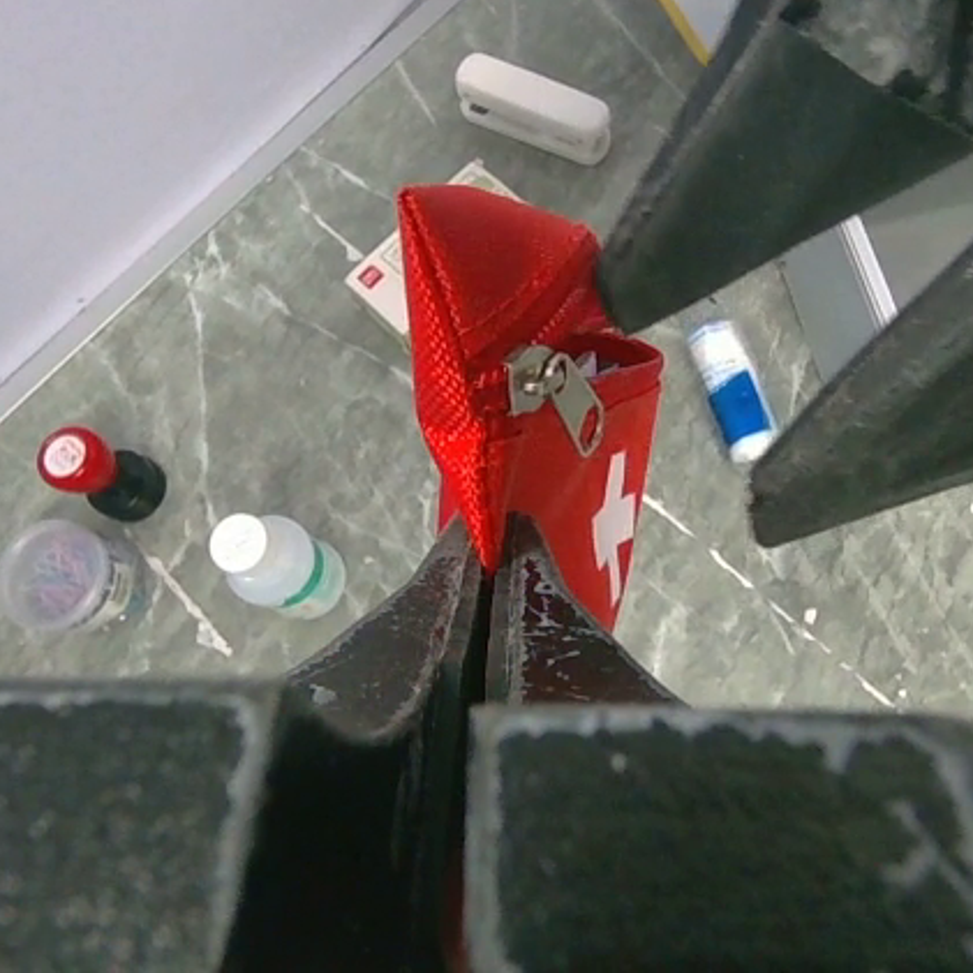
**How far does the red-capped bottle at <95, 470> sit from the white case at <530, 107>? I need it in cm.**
Around 33.4 cm, point to point.

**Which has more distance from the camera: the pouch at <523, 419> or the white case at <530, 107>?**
The white case lies farther out.

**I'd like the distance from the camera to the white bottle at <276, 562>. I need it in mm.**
Close to 442 mm.

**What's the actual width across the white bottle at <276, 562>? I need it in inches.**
I'd say 1.9 in.

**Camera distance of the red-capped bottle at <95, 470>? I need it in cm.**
Estimated at 48.8 cm.

